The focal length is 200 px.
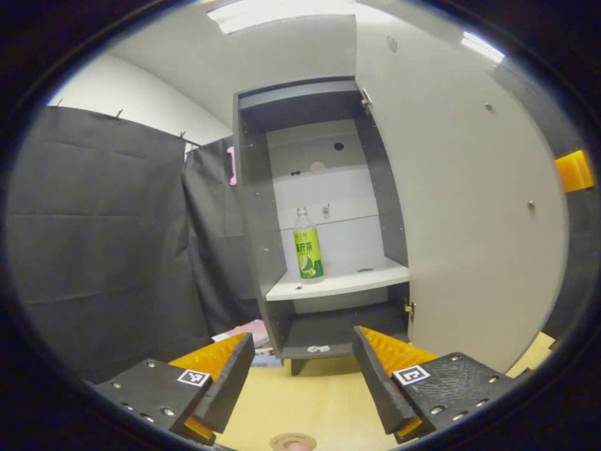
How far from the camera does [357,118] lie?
65.9cm

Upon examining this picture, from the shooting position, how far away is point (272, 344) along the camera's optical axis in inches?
17.69

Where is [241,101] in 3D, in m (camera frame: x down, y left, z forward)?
(-0.425, 0.177, 0.477)

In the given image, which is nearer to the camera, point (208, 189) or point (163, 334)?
point (163, 334)

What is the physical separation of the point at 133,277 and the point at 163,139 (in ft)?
3.520

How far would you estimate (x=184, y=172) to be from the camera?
1.238 meters

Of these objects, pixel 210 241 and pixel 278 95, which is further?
pixel 210 241

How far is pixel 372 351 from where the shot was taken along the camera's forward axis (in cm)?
9.7

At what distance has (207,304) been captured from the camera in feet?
3.542

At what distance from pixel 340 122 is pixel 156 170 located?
1121mm

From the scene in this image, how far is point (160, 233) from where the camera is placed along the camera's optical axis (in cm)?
95.7

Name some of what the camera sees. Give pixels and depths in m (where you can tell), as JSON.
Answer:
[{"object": "cabinet door", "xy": [461, 206]}, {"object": "coaster", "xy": [293, 442]}, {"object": "open cabinet", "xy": [274, 187]}, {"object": "green-labelled bottle", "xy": [307, 246], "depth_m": 0.507}, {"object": "white shelf", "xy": [337, 283], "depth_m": 0.477}, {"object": "tabletop", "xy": [305, 400]}]

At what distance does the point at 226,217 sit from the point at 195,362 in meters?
1.179

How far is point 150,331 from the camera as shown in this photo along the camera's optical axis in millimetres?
679

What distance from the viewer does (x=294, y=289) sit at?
481 mm

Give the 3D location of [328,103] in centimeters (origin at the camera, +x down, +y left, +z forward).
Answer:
(-44.1, -9.1, 52.1)

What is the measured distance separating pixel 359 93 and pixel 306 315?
91.9cm
